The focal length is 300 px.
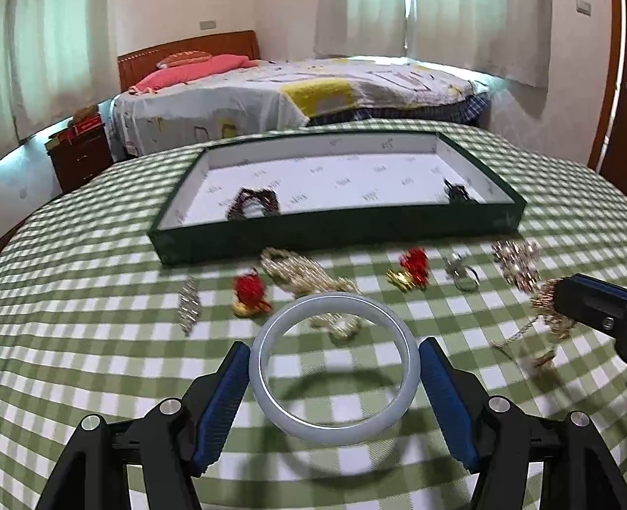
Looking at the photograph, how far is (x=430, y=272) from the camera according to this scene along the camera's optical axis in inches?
8.30

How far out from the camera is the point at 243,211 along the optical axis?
27.9cm

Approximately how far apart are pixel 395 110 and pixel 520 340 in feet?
2.897

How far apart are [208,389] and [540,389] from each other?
0.175 metres

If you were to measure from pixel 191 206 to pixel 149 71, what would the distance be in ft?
7.962

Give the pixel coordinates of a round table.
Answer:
[62, 358]

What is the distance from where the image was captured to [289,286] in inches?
8.23

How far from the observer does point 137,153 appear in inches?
60.26

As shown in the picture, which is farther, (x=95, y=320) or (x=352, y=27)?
(x=352, y=27)

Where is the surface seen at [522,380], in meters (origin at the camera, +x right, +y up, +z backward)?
(0.121, -0.073, -0.133)

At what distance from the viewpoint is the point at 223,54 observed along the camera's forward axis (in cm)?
223.8

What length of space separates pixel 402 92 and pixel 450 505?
3.415 feet

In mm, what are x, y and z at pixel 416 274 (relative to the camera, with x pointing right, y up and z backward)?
(71, -13, -200)

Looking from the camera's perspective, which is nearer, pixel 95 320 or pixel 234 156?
pixel 95 320

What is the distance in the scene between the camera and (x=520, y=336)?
6.20 inches

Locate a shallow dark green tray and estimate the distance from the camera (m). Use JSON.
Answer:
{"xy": [336, 231], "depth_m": 0.228}

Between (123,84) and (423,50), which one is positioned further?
(123,84)

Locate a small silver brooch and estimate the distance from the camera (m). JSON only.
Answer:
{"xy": [189, 301], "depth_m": 0.201}

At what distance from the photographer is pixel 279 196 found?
12.22 inches

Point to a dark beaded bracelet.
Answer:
(253, 202)

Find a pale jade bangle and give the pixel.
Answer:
(333, 368)

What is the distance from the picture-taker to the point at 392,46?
1550 millimetres

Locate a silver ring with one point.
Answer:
(463,272)
